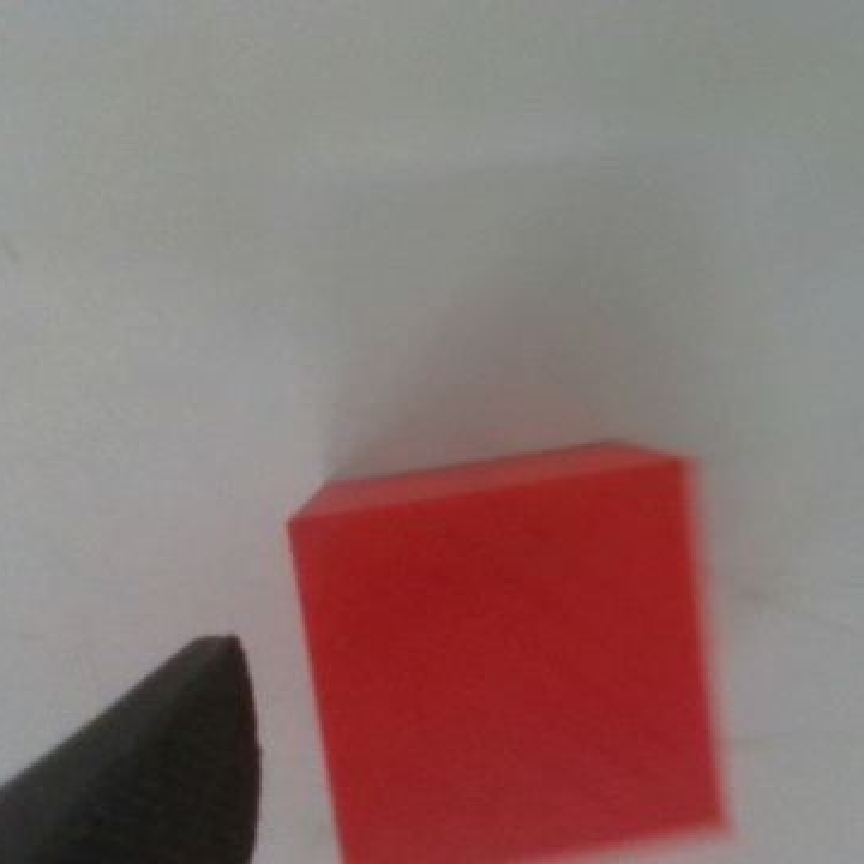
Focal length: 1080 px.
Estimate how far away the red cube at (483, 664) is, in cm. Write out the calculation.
True span ≈ 5.3 cm
Endpoints: (314, 690), (701, 631)
Span in the image = √((701 − 314)² + (690 − 631)²) = 391 px
Distance from the camera = focal length × true span / span in the image = 1080 × 5.3 / 391 = 14.6 cm
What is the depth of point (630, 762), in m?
0.149
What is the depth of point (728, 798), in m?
0.187
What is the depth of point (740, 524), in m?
0.184
